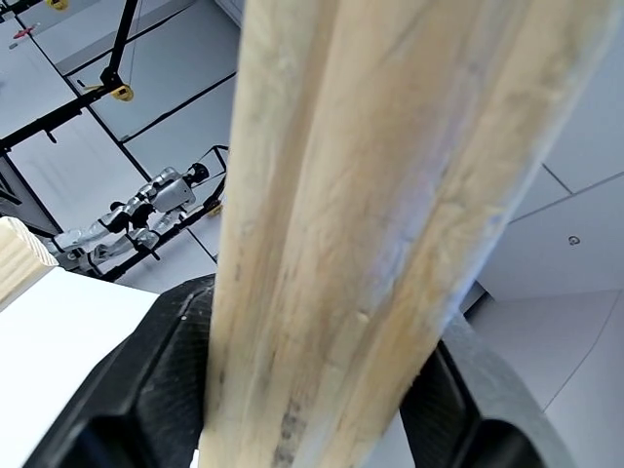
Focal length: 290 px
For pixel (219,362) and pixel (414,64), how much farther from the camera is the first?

Estimated 23 mm.

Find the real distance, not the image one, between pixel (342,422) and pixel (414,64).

~68 mm

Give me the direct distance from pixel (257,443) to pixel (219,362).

Just about 24 mm.

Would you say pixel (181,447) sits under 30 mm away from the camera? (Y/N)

N.

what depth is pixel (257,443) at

Pixel (257,443) sits about 70 mm away.

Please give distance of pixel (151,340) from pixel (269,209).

~37 mm

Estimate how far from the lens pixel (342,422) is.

Looks like 66 mm.

